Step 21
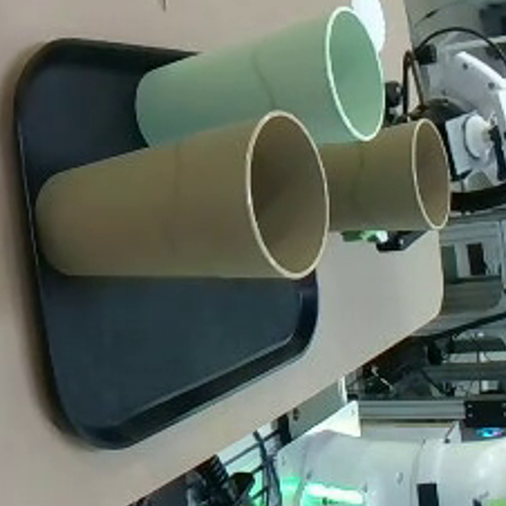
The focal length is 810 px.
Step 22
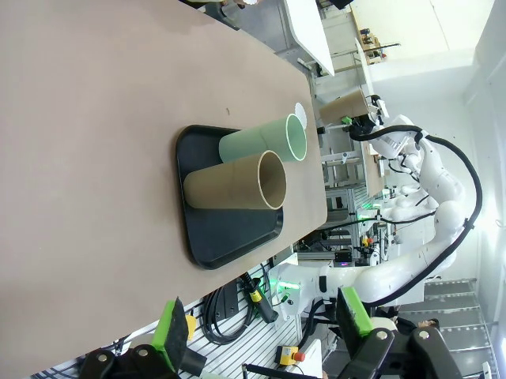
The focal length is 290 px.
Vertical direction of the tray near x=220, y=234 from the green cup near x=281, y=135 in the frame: down
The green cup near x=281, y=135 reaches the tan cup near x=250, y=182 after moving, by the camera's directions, 5.3 centimeters to the left, 8.1 centimeters down and 9.0 centimeters back.
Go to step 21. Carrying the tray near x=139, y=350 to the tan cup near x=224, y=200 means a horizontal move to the right in the frame.
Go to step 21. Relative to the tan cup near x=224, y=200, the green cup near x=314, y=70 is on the right in the image.
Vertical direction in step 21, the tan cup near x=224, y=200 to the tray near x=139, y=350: down.
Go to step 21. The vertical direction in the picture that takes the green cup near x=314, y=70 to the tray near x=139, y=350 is down.
